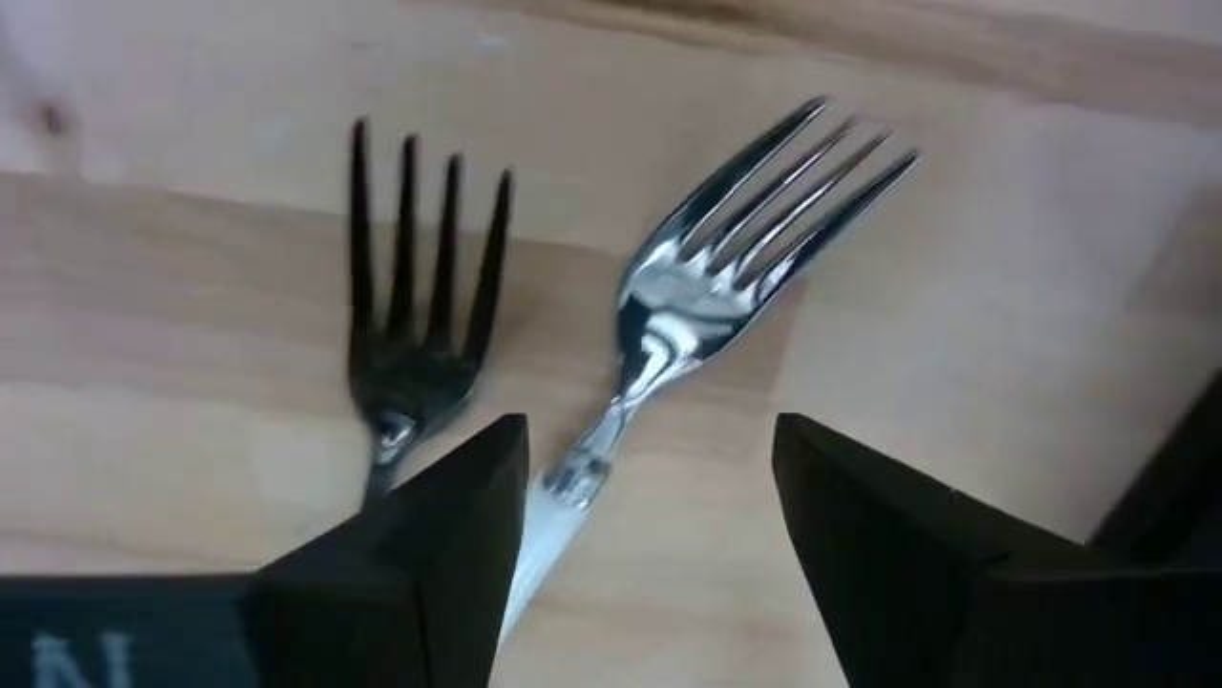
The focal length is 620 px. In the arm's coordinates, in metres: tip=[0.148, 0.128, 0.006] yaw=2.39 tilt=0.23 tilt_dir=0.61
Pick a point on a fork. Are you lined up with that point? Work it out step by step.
Fork: pixel (701, 283)
Where the gripper would land: (664, 399)
Gap right in the picture ≈ 0.004 m
Gap up in the picture ≈ 0.026 m
Picture right, in the arm's axes = (cos(yaw), sin(yaw)) = (cos(2.39), sin(2.39)) = (-0.731, 0.683)
Picture up, in the arm's axes = (-sin(yaw), cos(yaw)) = (-0.683, -0.731)
Move = gap right * picture right + gap up * picture up = 0.004 * (-0.731, 0.683) + 0.026 * (-0.683, -0.731) = (-0.021, -0.016) m
Goal = tip + move = (0.148, 0.128) + (-0.021, -0.016) = (0.127, 0.112) m
Length of the move = sqrt((-0.021)^2 + (-0.016)^2) = 0.026 m
Lined up (within 0.02 m)? 0.026 >= 0.02, so no
